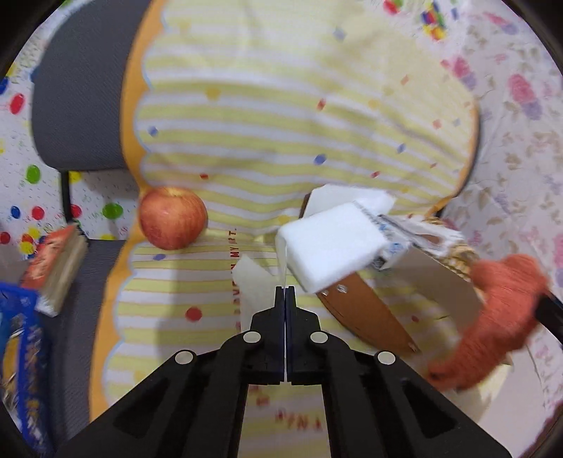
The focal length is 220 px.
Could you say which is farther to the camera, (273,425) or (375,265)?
(375,265)

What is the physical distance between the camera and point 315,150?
23.5 centimetres

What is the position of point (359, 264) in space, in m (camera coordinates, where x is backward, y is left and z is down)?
(-0.210, -0.077, 0.024)

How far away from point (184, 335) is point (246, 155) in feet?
0.613

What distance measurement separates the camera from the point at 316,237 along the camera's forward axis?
209mm

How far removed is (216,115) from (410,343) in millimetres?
298

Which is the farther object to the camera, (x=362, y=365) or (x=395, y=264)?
(x=395, y=264)

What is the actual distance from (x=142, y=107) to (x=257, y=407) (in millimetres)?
285

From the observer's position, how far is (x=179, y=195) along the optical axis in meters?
0.218

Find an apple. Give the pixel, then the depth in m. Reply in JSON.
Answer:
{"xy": [172, 221], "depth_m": 0.200}

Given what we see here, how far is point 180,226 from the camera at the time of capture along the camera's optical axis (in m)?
0.206

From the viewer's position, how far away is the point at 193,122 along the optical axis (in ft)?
0.591

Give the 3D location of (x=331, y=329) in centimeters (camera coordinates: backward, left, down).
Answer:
(-18.4, -4.4, 8.2)

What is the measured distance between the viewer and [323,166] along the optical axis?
0.838ft

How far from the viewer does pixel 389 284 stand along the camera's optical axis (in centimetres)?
24.9

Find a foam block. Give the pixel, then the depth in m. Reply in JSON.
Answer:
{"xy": [330, 246], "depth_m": 0.204}

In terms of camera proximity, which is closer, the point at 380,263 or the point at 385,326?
the point at 385,326

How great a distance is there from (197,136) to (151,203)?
0.084 metres

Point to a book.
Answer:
(56, 267)

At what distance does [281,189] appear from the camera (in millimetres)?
258
